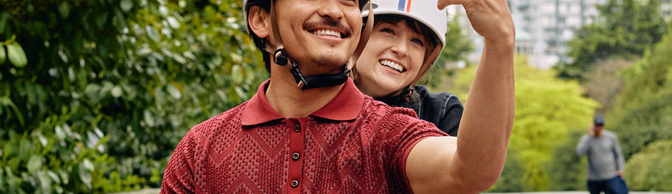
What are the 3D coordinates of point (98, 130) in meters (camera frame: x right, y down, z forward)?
(-1.29, 0.18, 5.79)

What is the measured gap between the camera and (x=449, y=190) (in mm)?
1626

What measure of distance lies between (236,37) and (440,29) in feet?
13.7

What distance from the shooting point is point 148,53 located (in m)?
5.73

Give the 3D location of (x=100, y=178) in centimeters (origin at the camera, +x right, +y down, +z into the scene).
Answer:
(-144, 50, 650)

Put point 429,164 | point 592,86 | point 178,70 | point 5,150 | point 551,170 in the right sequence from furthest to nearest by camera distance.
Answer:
point 592,86, point 551,170, point 178,70, point 5,150, point 429,164

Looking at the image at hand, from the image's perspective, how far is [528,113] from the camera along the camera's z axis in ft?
162

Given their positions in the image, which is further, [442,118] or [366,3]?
[442,118]

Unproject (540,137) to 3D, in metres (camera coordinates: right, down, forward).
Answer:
(9.00, 1.80, 48.77)

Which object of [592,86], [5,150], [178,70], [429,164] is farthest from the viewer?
[592,86]

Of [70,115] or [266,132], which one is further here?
[70,115]

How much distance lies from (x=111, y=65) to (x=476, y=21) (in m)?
4.29

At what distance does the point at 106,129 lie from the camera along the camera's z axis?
595 cm

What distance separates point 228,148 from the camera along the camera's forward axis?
1.79 meters

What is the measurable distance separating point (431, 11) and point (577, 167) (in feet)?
143

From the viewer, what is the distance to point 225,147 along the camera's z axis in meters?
1.80

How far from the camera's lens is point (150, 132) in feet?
25.1

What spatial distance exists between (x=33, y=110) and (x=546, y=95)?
148 ft

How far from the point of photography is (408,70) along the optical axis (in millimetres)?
2747

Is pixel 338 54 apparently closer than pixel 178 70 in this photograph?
Yes

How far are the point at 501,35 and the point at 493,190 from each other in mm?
46019

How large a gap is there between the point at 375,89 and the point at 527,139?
47.0 meters

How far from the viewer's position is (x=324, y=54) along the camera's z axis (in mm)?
1777
